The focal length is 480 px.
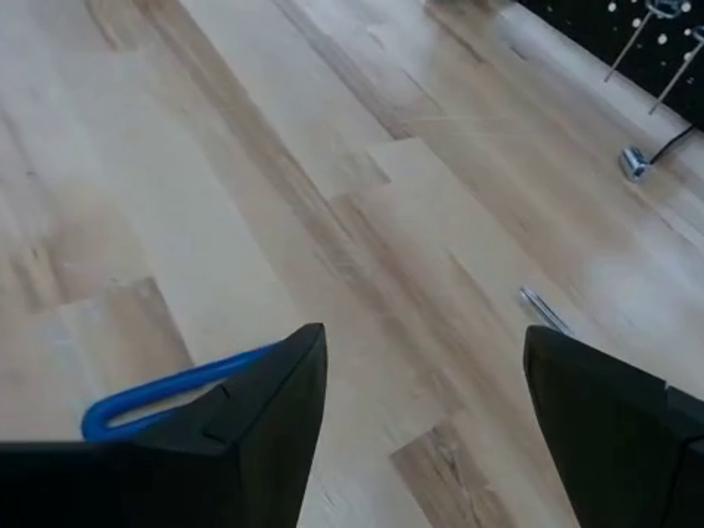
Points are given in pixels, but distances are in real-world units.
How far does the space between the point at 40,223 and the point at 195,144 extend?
8.2cm

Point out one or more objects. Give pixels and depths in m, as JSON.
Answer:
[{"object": "wooden table", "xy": [203, 191], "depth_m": 0.234}]

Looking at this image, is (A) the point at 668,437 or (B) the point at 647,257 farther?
(B) the point at 647,257

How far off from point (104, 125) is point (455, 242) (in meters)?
0.189

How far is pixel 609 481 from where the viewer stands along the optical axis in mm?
71

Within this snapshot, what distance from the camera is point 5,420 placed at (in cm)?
15.6

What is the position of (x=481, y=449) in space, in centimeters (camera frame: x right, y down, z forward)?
(5.1, 7.2, 18.2)

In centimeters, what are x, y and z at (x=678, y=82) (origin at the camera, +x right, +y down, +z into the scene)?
(26.3, -14.6, 36.3)

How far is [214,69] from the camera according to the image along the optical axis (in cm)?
29.9

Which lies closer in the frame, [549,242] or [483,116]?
[549,242]

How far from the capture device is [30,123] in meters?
0.237

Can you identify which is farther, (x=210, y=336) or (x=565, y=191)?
(x=565, y=191)

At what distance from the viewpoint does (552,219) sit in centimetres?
28.3

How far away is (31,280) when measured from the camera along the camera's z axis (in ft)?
0.614

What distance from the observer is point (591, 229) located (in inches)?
11.26

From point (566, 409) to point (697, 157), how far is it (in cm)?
40.8

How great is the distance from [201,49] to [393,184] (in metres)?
0.156

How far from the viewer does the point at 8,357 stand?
0.551 ft
